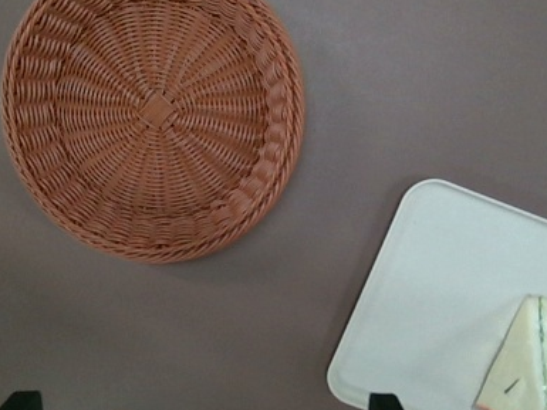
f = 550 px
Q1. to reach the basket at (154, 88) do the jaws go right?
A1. Nope.

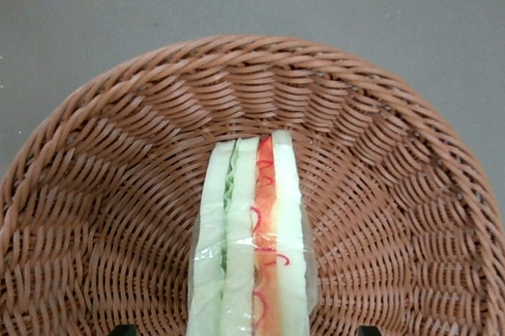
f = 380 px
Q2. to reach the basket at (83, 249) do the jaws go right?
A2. Nope.

